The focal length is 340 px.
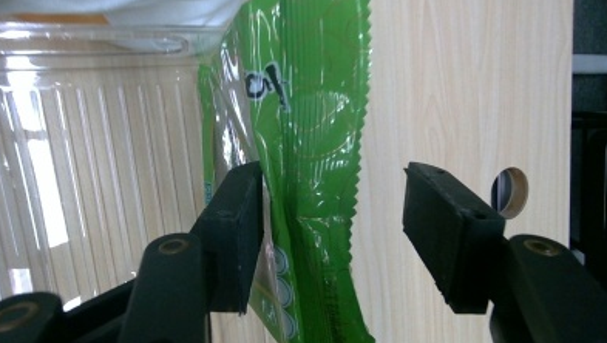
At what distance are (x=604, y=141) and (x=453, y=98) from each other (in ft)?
2.190

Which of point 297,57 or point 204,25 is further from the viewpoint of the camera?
point 204,25

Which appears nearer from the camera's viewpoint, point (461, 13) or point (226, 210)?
point (226, 210)

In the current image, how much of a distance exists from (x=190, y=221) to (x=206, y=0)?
0.130 meters

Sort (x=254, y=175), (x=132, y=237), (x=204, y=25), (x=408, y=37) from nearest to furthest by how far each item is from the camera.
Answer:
1. (x=254, y=175)
2. (x=204, y=25)
3. (x=132, y=237)
4. (x=408, y=37)

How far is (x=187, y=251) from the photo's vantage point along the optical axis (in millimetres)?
65

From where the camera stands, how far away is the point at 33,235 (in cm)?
18.8

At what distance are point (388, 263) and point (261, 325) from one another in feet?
0.356

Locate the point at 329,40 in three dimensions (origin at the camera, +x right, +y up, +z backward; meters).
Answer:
(0.005, 0.027, -0.069)

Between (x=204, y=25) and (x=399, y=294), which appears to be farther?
(x=399, y=294)

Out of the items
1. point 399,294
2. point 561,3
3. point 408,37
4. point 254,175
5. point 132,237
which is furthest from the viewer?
point 561,3

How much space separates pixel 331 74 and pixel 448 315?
30.0 centimetres

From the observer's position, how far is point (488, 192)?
0.297 meters

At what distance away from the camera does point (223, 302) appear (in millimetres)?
75

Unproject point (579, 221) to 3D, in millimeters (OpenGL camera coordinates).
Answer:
(641, -117, -771)

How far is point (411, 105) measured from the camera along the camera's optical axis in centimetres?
25.9

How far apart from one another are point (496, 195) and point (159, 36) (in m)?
0.300

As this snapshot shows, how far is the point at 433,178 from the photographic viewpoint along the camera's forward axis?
9.0 cm

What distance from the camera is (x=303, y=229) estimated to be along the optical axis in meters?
0.094

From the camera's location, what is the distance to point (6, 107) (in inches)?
6.94

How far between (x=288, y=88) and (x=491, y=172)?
0.921 ft

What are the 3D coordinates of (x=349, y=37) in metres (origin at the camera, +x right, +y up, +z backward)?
(0.010, 0.027, -0.068)

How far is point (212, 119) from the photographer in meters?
0.187
